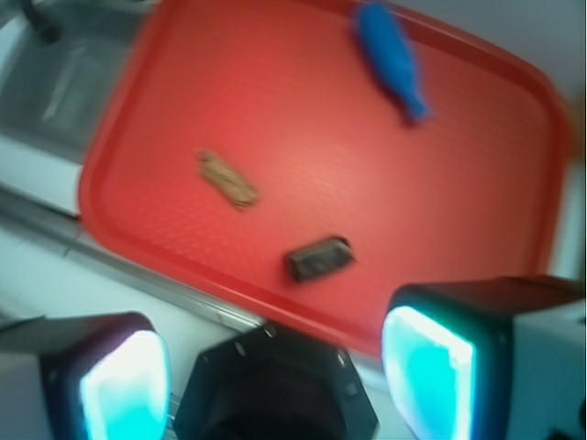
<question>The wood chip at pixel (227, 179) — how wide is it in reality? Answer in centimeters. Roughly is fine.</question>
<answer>about 2 cm</answer>
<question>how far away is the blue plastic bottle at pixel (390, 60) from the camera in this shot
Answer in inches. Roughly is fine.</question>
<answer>about 10 in</answer>
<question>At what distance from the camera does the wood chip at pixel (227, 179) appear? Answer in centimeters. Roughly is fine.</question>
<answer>about 26 cm</answer>
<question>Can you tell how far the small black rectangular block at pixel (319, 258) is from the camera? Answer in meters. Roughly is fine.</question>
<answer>about 0.22 m</answer>
